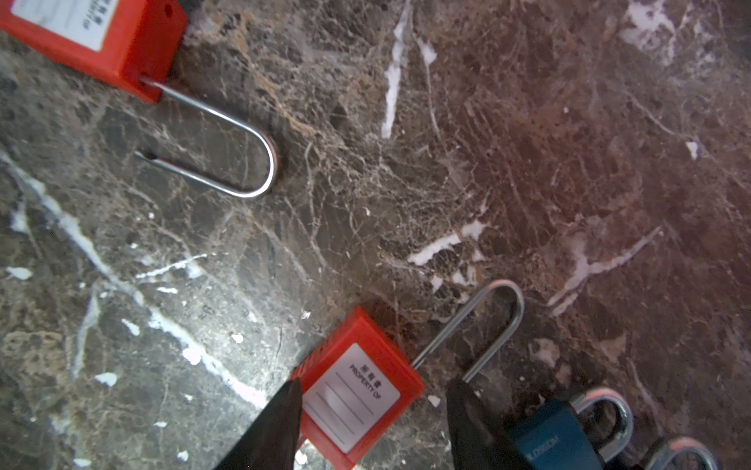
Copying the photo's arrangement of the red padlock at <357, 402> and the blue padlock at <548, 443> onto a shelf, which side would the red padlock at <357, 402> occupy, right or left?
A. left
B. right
A
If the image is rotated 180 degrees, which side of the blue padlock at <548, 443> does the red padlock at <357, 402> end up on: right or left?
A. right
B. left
A
